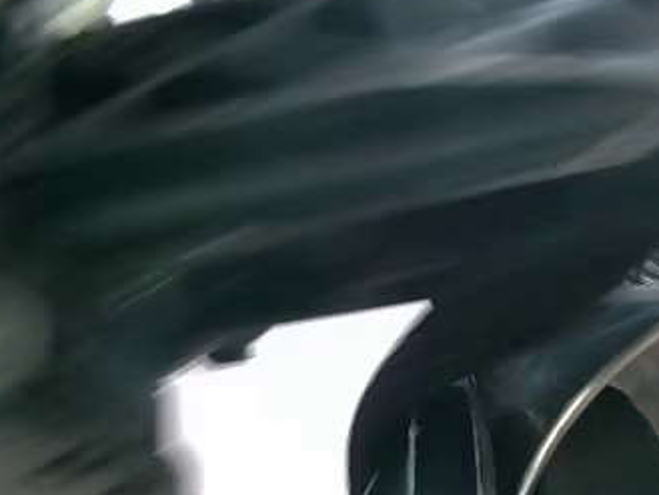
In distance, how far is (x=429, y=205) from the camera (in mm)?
69

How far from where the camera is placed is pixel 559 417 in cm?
6.6

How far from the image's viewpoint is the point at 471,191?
0.227 feet

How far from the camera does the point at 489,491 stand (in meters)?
0.063

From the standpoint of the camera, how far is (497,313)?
0.239 feet
